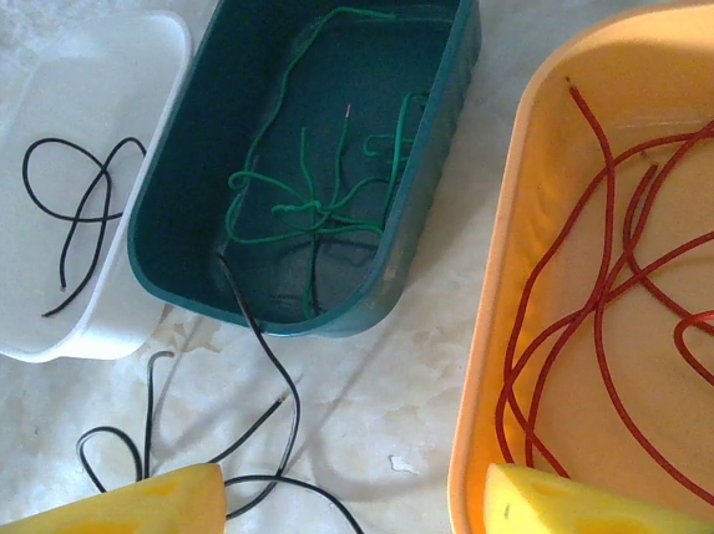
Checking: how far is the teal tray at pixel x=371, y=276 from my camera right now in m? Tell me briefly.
0.212 meters.
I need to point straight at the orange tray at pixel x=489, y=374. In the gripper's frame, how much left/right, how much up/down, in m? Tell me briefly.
Move the gripper 0.054 meters right and 0.037 meters down.
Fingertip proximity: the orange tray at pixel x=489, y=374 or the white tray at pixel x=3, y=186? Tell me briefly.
The orange tray.
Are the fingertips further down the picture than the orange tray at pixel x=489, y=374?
Yes.
